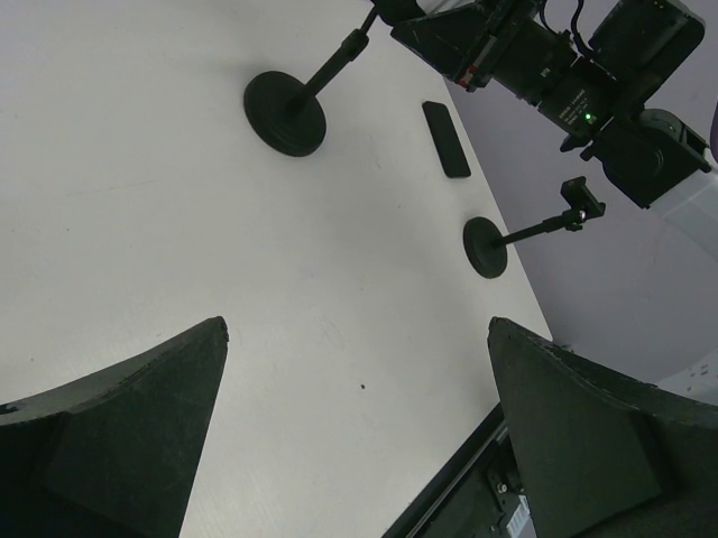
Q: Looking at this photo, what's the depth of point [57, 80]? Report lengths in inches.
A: 15.3
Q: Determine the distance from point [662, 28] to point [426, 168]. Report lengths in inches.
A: 16.5
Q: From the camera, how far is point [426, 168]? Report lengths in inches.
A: 28.9
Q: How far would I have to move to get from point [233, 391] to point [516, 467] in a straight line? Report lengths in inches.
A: 18.6
